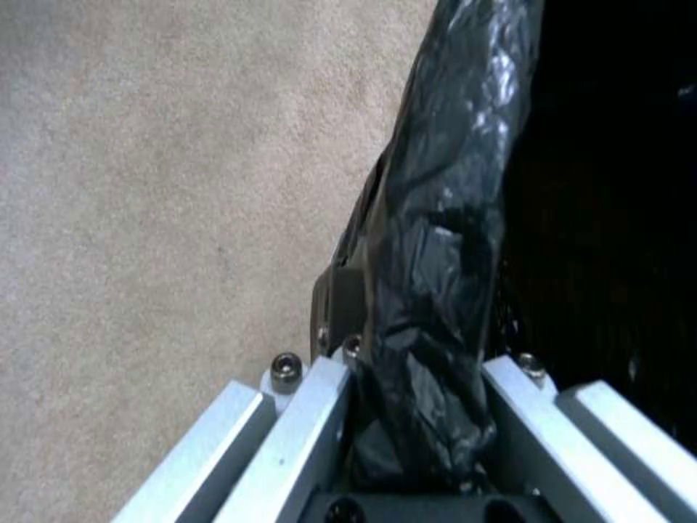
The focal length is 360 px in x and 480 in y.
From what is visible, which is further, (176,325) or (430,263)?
(176,325)

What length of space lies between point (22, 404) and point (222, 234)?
222 millimetres

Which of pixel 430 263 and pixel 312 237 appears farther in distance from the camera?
pixel 312 237

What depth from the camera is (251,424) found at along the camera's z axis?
0.242 feet

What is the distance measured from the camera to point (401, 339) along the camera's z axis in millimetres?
69

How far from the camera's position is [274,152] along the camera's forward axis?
0.463m

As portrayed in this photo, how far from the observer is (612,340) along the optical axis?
202mm

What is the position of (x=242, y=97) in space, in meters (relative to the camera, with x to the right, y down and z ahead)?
(-0.140, -0.157, 0.465)

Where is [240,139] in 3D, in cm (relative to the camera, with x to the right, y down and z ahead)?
(-13.9, -11.3, 45.3)

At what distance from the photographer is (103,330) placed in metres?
0.367

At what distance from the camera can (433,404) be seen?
0.069 meters

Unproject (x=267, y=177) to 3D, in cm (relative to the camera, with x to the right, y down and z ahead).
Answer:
(-10.4, -7.7, 45.3)

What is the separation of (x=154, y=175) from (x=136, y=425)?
0.679 ft

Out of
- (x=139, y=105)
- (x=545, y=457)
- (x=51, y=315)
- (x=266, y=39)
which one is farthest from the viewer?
(x=266, y=39)

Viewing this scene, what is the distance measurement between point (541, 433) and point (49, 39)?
1.831 ft

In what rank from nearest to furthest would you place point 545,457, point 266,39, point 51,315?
point 545,457
point 51,315
point 266,39

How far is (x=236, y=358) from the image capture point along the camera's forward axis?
1.314ft

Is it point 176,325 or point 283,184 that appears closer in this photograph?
point 176,325

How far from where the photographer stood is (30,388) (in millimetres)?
340

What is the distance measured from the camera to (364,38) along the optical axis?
0.542 m

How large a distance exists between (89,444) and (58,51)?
1.092 ft

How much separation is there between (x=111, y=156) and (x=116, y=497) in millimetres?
271

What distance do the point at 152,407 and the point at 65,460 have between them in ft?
0.259
